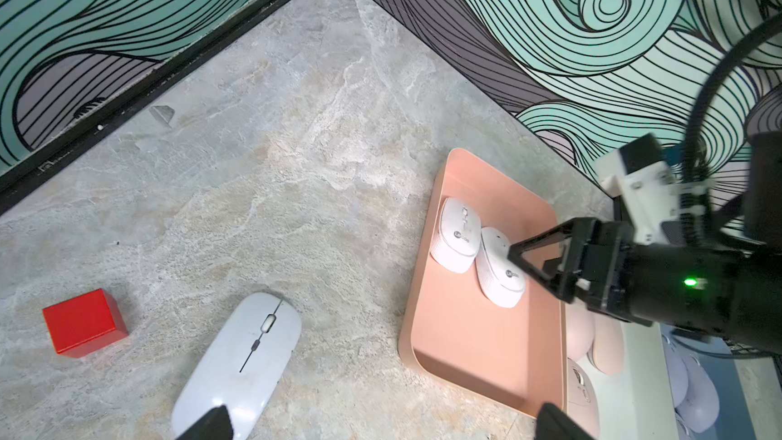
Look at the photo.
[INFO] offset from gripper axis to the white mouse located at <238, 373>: 0.104 m left, then 0.092 m down.
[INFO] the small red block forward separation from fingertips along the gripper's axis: 0.089 m.
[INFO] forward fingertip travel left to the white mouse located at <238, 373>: 0.095 m.
